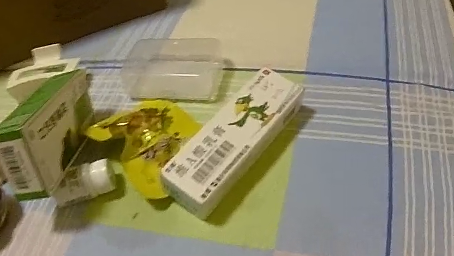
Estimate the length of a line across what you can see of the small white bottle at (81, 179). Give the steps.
Real size ≈ 2.6 cm
Endpoints: (78, 166), (87, 199)
Apparent size = √((87 - 78)² + (199 - 166)²) = 34 px
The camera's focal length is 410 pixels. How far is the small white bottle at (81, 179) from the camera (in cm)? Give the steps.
Depth = focal length · real size / apparent size = 410 · 2.6 / 34 = 31.4 cm
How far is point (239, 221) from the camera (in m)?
0.279
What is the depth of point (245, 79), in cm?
36.0
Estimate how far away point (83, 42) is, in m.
0.441
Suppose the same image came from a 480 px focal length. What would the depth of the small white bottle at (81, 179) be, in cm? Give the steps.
Depth = focal length · real size / apparent size = 480 · 2.6 / 34 = 36.7 cm
